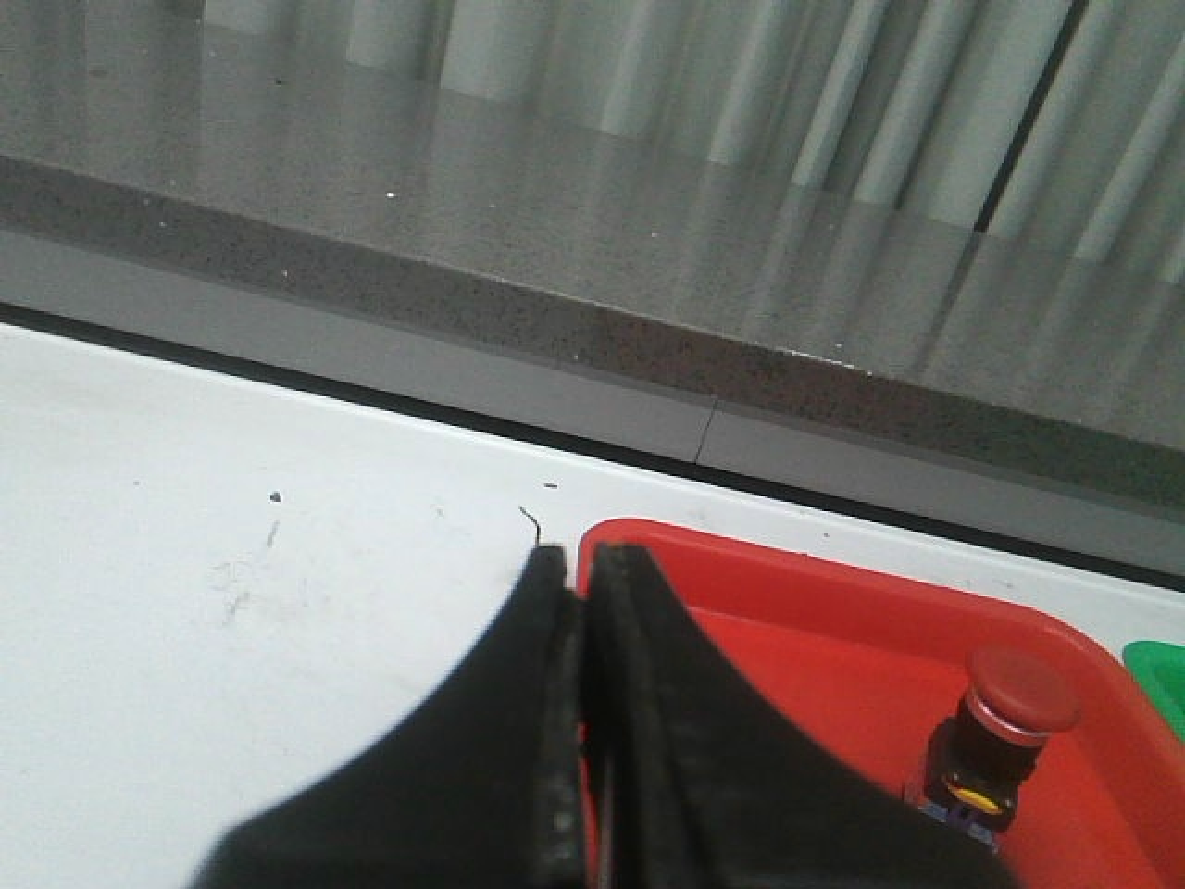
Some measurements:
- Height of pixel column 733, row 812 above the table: 21.1 centimetres
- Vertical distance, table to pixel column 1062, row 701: 8.6 centimetres
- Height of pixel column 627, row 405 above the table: 3.3 centimetres
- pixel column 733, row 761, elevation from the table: 20.9 centimetres
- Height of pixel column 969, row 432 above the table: 7.1 centimetres
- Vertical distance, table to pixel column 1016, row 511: 2.8 centimetres
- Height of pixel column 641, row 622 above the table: 20.1 centimetres
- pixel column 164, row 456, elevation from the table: 0.0 centimetres
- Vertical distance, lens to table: 26.0 centimetres
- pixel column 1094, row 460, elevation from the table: 7.2 centimetres
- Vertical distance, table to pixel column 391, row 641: 0.0 centimetres
